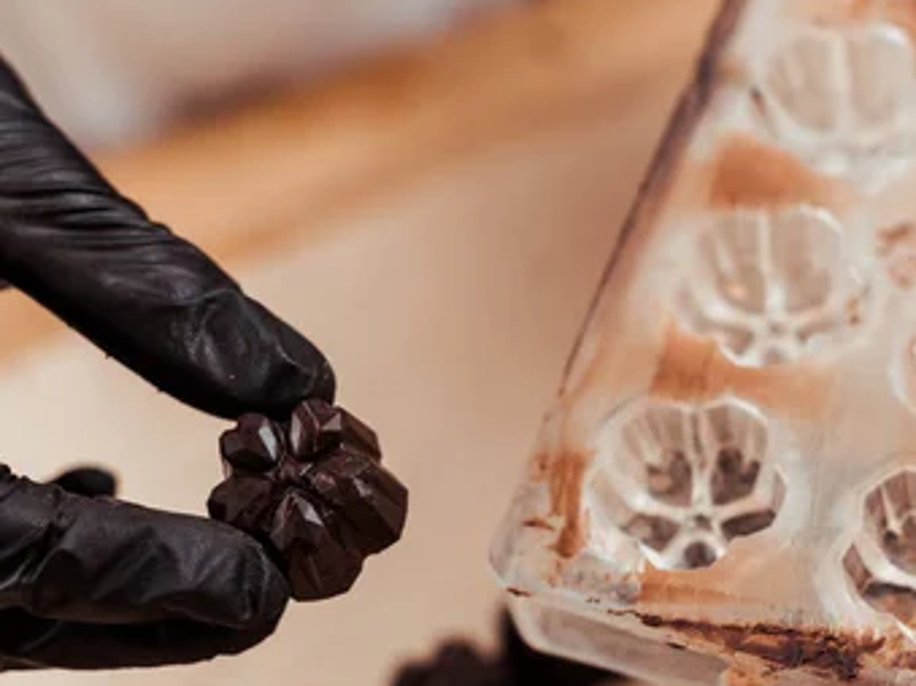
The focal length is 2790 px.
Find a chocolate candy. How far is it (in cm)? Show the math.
Location: (312, 495)
Edges: (239, 422), (371, 555)
Span in pixels = sqrt((371 - 239)**2 + (555 - 422)**2) = 187 px
Real span ~ 2.6 cm
Depth = focal length * real span / span in pixels = 2790 * 2.6 / 187 = 38.8 cm
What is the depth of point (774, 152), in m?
0.462
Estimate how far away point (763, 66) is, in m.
0.472
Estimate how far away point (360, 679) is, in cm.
53.4
